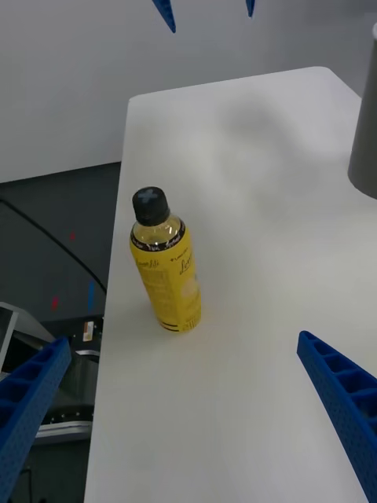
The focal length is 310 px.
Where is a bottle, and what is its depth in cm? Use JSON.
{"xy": [161, 248], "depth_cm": 28.8}
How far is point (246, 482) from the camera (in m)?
0.292
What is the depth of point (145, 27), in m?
1.461
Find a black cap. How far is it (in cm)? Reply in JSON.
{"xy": [148, 207], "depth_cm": 26.8}
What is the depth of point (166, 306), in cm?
35.3
